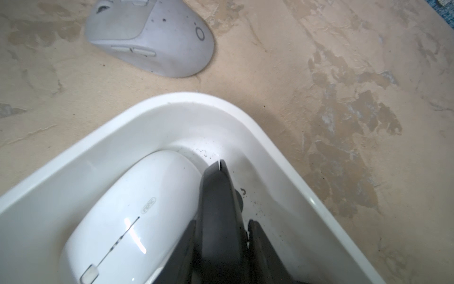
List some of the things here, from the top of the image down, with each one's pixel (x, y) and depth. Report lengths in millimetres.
1. white computer mouse: [167, 38]; 127 mm
2. white computer mouse: [128, 235]; 100 mm

